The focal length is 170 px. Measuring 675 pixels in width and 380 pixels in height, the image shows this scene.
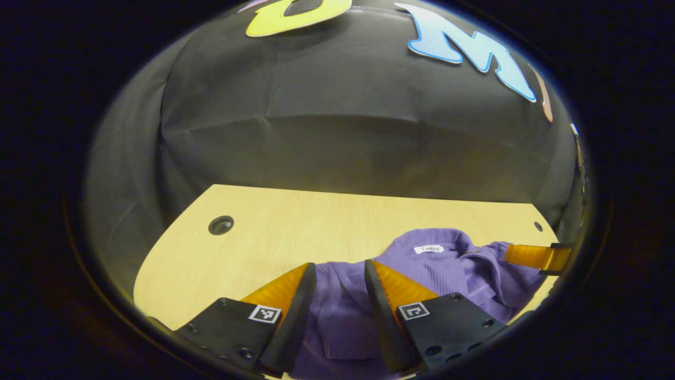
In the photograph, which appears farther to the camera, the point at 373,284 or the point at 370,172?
the point at 370,172

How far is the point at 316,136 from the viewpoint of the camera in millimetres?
320

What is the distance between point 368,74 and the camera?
0.240 metres

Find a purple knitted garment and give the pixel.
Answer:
(437, 268)

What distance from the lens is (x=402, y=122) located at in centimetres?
27.8

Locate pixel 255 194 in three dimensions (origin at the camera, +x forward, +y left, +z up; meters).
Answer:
(0.363, 0.190, -0.001)

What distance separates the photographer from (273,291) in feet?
0.312

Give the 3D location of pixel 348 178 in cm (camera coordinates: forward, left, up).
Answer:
(36.5, -2.6, 4.0)

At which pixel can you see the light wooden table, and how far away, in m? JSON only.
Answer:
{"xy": [295, 227], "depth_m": 0.278}

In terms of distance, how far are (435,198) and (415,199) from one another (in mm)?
63

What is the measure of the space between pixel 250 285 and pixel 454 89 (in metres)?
0.509

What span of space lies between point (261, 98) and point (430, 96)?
1.147 feet

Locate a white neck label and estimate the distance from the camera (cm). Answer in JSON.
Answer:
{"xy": [428, 248], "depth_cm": 21.2}

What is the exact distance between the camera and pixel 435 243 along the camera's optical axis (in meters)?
0.222

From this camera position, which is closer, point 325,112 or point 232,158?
point 325,112

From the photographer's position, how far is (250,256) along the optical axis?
0.710ft

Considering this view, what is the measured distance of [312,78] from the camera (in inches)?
10.13

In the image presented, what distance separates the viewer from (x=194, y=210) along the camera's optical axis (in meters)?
0.297

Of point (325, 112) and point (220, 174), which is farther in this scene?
point (220, 174)

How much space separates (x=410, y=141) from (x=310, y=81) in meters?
0.244
